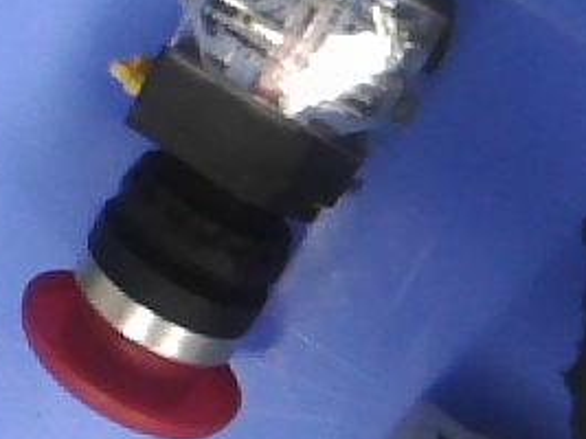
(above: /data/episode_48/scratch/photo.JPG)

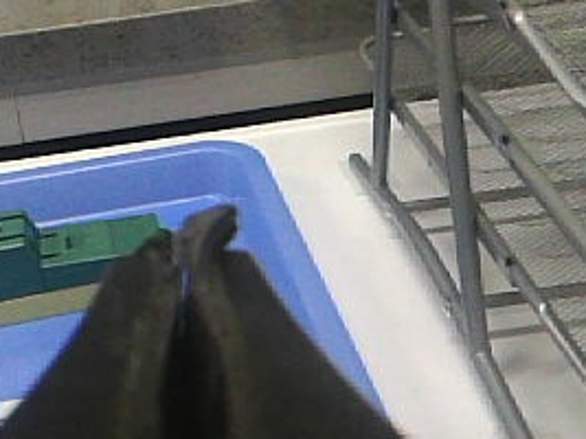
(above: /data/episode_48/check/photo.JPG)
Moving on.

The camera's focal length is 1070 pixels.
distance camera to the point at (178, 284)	113 mm
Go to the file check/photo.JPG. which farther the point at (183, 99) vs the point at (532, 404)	the point at (183, 99)
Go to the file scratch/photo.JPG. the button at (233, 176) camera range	157 mm
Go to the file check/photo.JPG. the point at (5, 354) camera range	555 mm
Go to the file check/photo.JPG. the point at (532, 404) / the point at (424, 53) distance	167 mm
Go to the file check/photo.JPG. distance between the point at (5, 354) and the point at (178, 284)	466 mm
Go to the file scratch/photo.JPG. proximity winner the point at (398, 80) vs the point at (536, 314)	the point at (398, 80)
